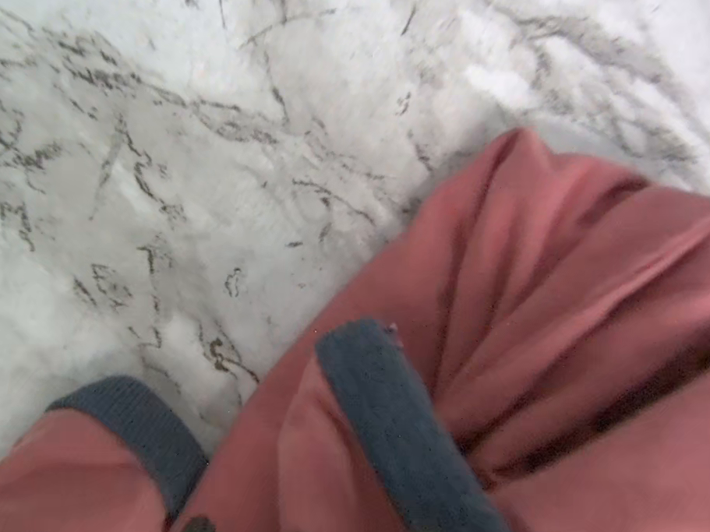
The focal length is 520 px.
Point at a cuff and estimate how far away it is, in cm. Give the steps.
Position in the image: (135, 418)
Edges: (83, 387), (195, 484)
Size in the image = sqrt((195 - 83)**2 + (484 - 387)**2) = 148 px
Actual size ~ 3.7 cm
Distance from the camera = focal length * actual size / size in the image = 520 * 3.7 / 148 = 13.0 cm
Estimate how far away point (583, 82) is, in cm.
21.2
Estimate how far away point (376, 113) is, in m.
0.18
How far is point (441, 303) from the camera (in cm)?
16.4
